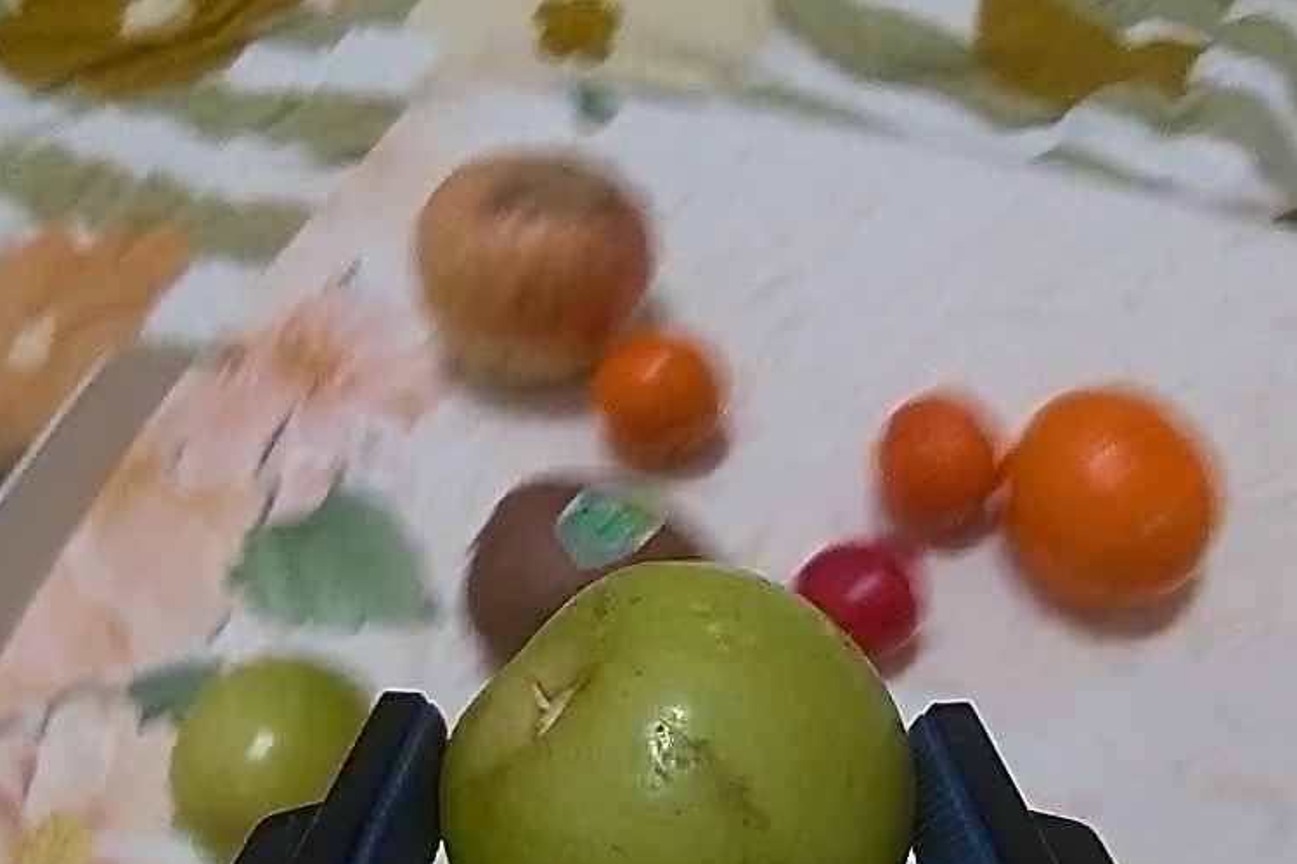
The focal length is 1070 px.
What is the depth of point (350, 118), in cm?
74.5
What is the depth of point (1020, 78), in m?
0.71
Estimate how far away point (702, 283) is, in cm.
35.0
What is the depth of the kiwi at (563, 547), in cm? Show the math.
Physical span ≈ 5.0 cm
Edge pixels: (464, 599), (652, 502)
Span in pixels = √((652 − 464)² + (599 − 502)²) = 212 px
Depth = focal length × physical span / span in pixels = 1070 × 5.0 / 212 = 25.2 cm
